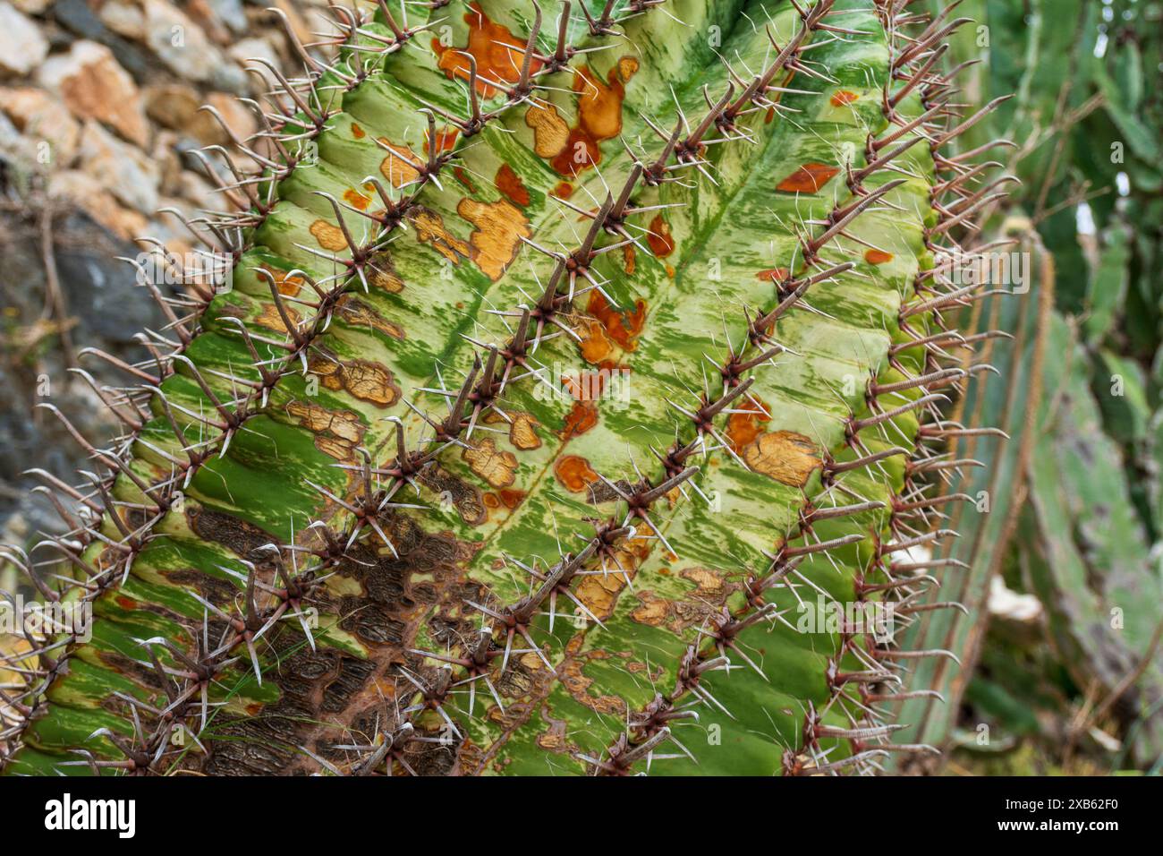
the rough stone at (97, 89) z-depth: 0.96 meters.
